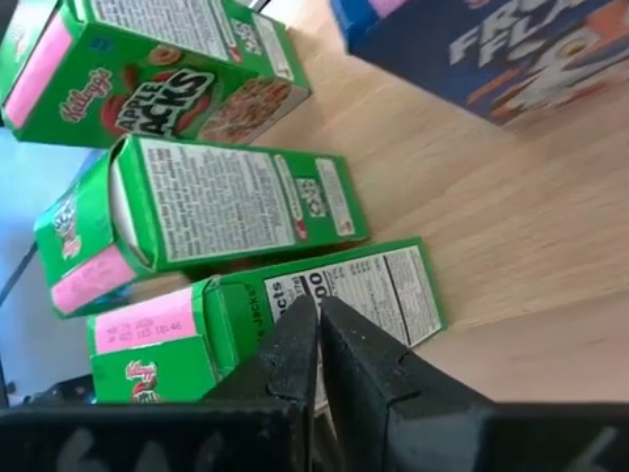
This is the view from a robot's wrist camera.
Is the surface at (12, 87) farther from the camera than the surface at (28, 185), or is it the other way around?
surface at (28, 185)
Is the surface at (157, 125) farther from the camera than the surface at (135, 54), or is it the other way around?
surface at (157, 125)
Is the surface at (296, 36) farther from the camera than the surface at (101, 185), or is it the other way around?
surface at (296, 36)
